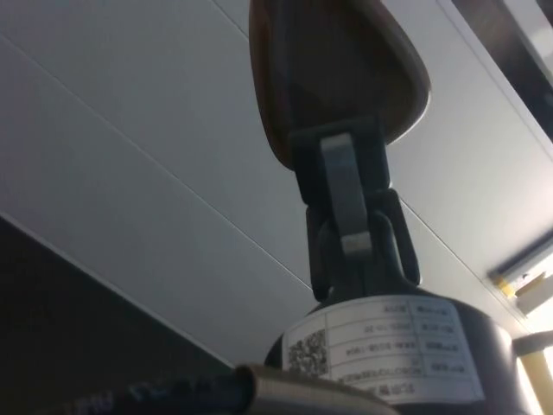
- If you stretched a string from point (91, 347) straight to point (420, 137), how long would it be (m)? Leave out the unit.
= 1.168
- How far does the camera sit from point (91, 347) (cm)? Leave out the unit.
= 159.8
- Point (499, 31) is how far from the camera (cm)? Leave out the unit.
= 209.1
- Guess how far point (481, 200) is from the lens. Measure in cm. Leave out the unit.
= 168.1
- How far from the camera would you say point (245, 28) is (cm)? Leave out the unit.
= 132.7
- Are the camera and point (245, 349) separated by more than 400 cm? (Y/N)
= N
